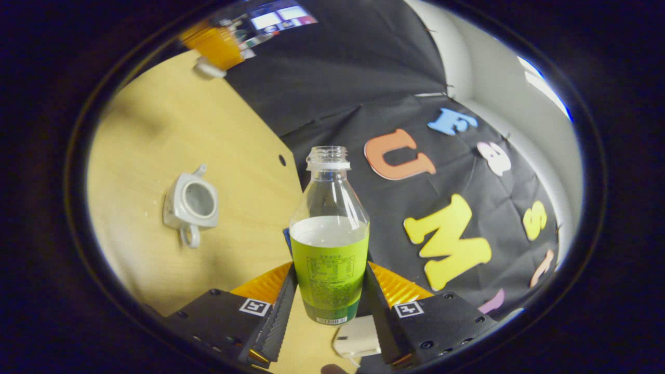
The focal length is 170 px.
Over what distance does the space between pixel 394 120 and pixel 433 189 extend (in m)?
0.555

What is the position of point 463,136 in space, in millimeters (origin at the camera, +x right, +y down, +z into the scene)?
(777, -376, 720)

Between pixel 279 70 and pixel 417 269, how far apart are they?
1.224 meters

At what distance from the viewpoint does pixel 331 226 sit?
9.9 centimetres

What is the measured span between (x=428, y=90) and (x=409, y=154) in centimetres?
90.1

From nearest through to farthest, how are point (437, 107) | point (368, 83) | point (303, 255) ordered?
point (303, 255) → point (368, 83) → point (437, 107)

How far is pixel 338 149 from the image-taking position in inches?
4.27

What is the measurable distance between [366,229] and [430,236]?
530mm

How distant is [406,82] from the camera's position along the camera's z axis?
87.4 centimetres

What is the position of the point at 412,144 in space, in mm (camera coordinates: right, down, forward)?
(400, -269, 746)

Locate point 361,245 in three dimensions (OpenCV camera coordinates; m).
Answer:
(0.018, 0.041, 0.104)

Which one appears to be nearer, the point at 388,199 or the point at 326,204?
the point at 326,204

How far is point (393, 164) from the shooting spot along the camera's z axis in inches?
27.58

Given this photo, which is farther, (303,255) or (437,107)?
(437,107)

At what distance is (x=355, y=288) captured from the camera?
0.109 meters

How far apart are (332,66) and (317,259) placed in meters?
0.970

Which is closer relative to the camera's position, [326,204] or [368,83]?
[326,204]

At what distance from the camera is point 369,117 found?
91.7 cm

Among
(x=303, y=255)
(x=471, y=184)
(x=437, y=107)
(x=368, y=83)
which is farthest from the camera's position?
(x=437, y=107)

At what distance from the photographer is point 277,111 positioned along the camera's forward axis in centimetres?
79.1

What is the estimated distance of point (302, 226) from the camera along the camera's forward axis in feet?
0.335

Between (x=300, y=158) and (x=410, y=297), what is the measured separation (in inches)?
33.87

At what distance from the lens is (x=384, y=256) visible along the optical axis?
0.506 meters
